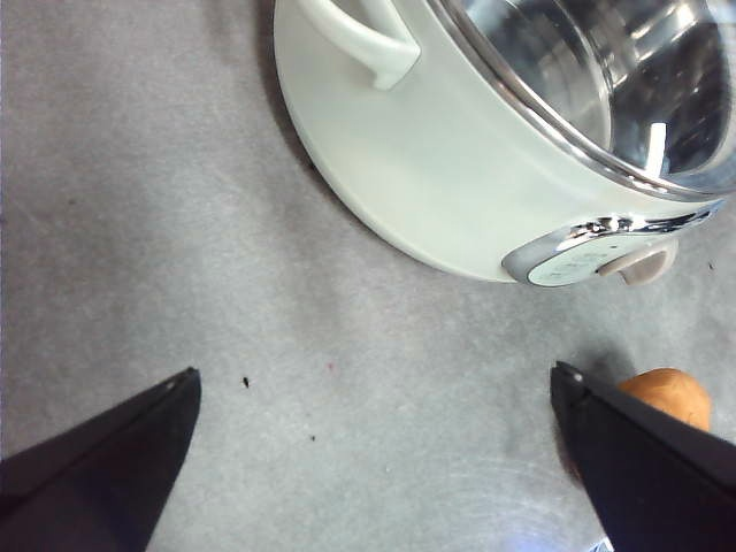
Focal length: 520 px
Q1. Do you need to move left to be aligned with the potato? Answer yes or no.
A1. no

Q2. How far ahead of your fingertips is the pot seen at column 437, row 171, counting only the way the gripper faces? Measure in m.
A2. roughly 0.104 m

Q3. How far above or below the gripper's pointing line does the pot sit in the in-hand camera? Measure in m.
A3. 0.037 m up

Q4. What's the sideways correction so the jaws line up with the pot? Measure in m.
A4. 0.025 m right

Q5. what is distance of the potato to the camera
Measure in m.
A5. roughly 0.312 m

